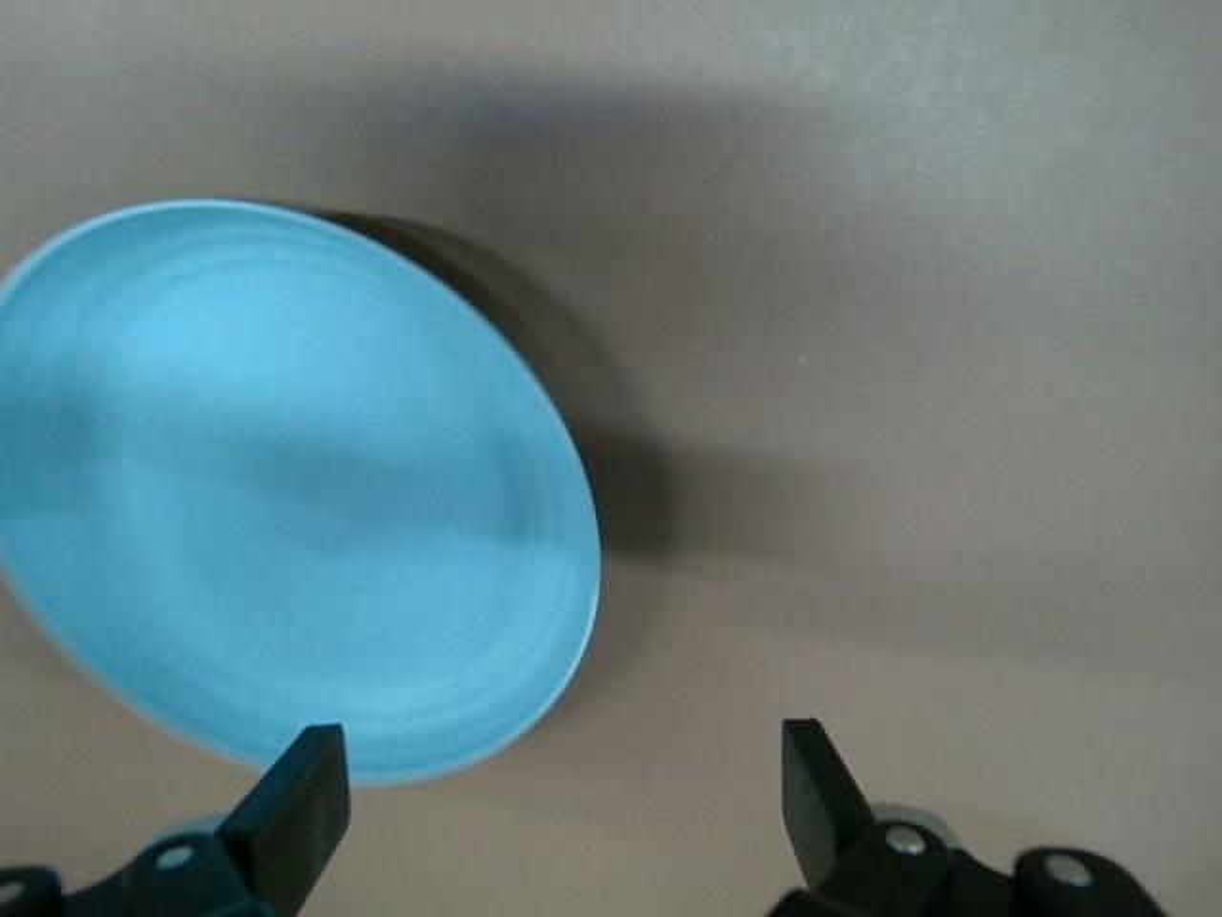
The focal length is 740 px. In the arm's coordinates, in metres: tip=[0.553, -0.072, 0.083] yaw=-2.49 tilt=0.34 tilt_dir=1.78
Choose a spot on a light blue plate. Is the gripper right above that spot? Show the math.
Light blue plate: at (294, 491)
Going straight down, the gripper lands at: (618, 537)
Offset right in the image ≈ -0.110 m
Offset up in the image ≈ 0.011 m
Image right, in the arm's axes = (cos(yaw), sin(yaw)) = (cos(-2.49), sin(-2.49)) = (-0.795, -0.606)
Image up, in the arm's axes = (-sin(yaw), cos(yaw)) = (0.606, -0.795)
Move = offset right · image right + offset up · image up = -0.110 · (-0.795, -0.606) + 0.011 · (0.606, -0.795) = (0.094, 0.058) m
New position = tip + move = (0.553, -0.072) + (0.094, 0.058) = (0.647, -0.014) m
Length of the move = √(0.094² + 0.058²) = 0.110 m
Lined up (within 0.02 m)? 0.110 ≥ 0.02, so no
